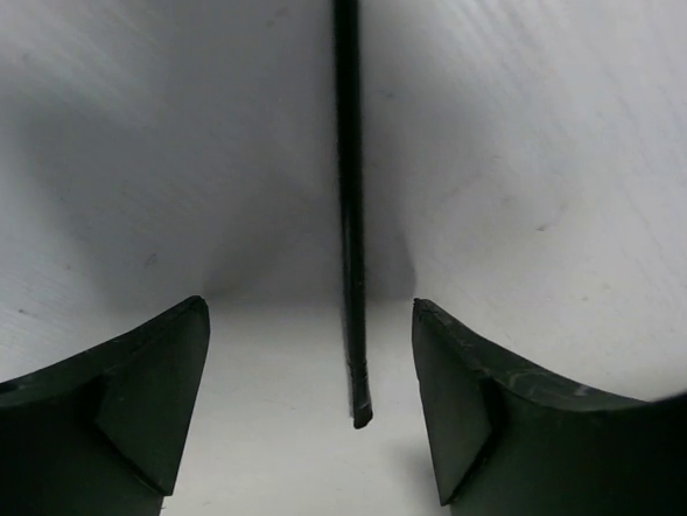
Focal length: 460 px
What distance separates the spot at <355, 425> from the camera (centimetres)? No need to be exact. It's about 21 cm away.
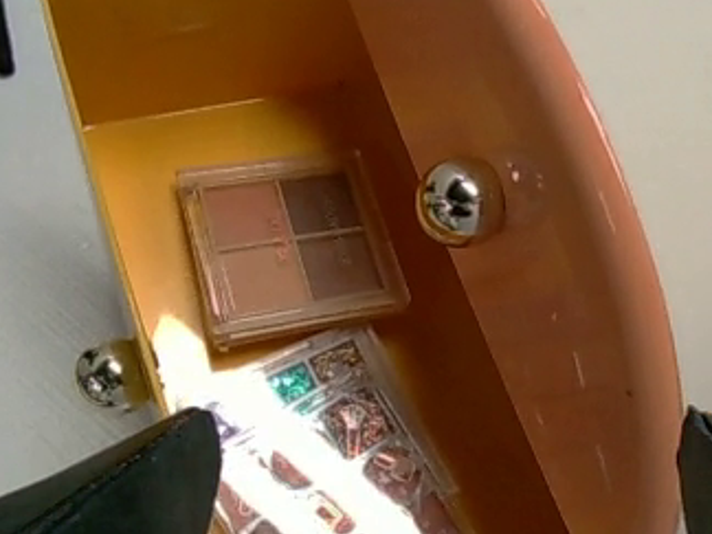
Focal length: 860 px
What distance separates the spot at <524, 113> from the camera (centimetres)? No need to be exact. It's about 20 cm away.
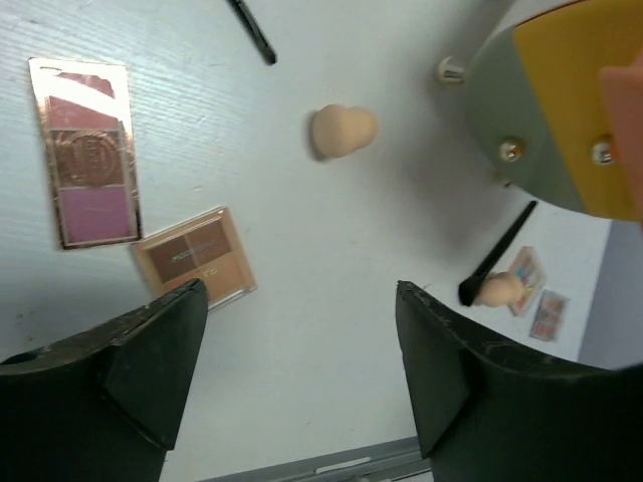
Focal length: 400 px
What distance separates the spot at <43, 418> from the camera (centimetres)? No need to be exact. It's about 6 cm away.
